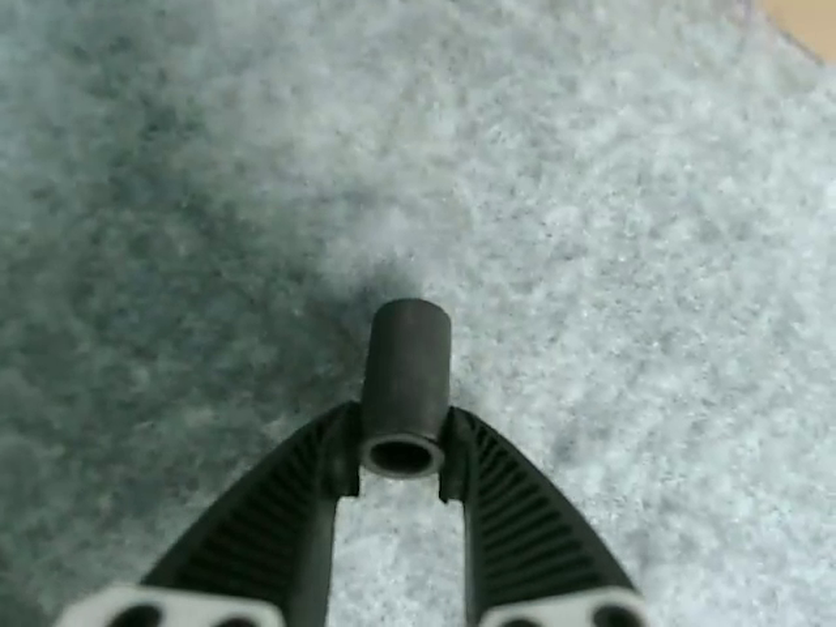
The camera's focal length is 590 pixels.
What's the actual width across the sleeve in centimeters?
1.8cm
What's the span of the sleeve along its longest direction?
1) 8.0cm 2) 3.8cm
2) 3.8cm
